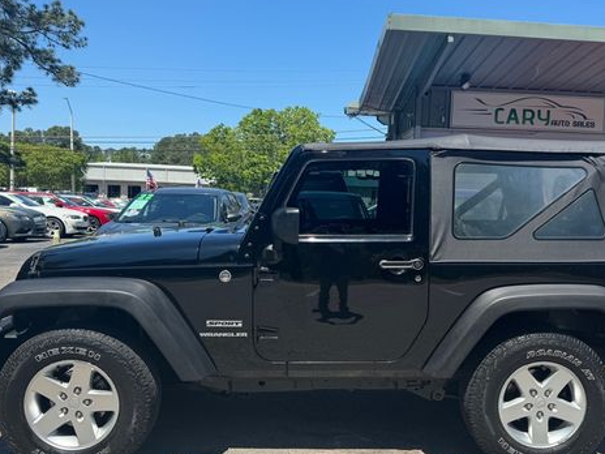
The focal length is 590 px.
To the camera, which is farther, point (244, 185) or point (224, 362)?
point (244, 185)

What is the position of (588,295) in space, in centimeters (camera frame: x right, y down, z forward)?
(162, 39, 326)

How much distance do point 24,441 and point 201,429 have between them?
3.65 ft

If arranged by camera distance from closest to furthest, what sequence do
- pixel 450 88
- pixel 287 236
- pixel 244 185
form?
1. pixel 287 236
2. pixel 450 88
3. pixel 244 185

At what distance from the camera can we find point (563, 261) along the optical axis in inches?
131

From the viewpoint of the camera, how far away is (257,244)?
3395 mm

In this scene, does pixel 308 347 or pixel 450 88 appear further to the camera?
pixel 450 88

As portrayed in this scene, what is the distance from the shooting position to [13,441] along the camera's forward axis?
11.1 feet

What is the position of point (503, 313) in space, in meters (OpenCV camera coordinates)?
(1.13, 0.48, 3.25)

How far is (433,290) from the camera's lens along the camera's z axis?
3328 millimetres

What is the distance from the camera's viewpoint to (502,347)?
10.9 feet

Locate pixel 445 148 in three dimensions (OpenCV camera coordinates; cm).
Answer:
(83, -46, 341)

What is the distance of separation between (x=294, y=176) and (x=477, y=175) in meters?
1.07

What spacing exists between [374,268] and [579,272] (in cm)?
119

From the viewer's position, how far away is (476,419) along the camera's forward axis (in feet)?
10.9

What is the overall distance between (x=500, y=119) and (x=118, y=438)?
13.5 m

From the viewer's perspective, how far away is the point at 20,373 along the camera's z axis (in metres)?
3.36

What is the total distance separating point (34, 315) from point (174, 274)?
0.91 metres

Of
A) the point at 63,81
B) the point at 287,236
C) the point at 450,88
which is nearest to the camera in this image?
the point at 287,236

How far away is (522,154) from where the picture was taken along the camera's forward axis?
343 centimetres

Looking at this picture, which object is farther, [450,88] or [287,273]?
[450,88]

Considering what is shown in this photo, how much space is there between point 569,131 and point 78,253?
14.3 meters

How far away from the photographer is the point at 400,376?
3.43 meters
